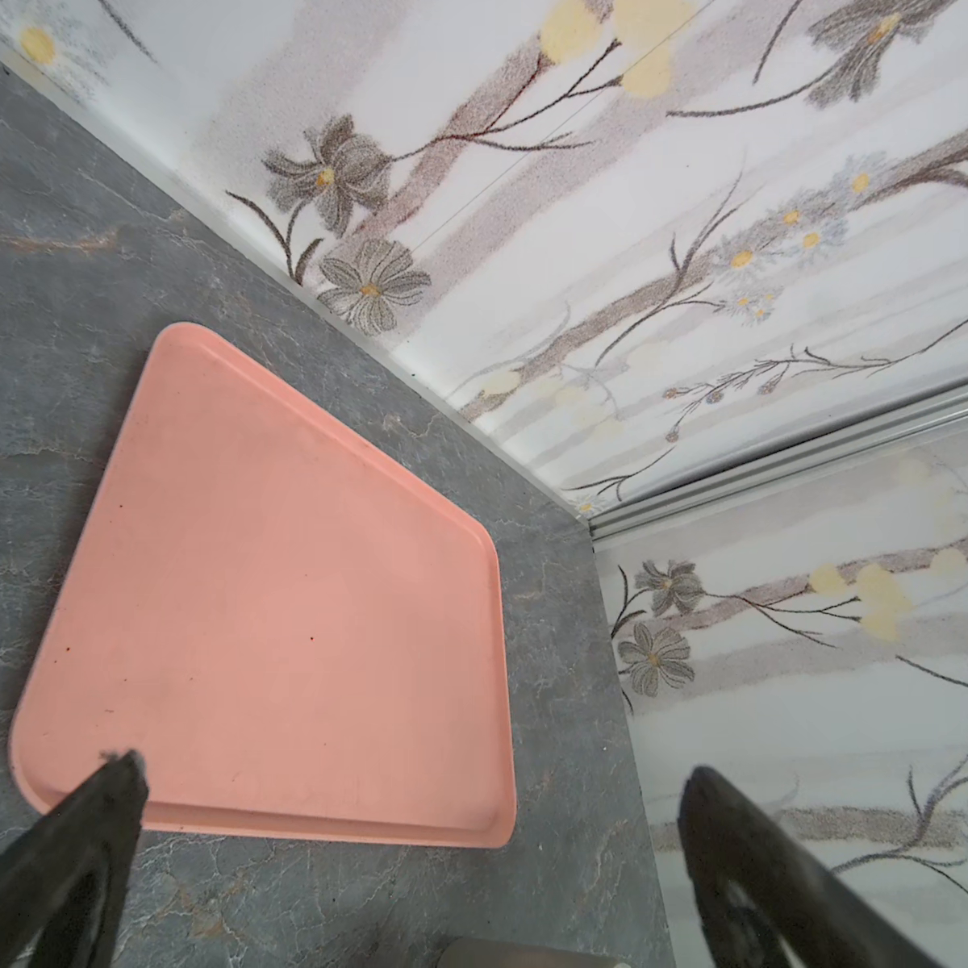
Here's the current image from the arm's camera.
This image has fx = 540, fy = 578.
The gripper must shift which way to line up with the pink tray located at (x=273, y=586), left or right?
left

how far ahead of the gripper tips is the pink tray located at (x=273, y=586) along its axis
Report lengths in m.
0.220

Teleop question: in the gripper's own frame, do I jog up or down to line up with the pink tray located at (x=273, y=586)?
down

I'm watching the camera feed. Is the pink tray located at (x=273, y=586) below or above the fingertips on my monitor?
above

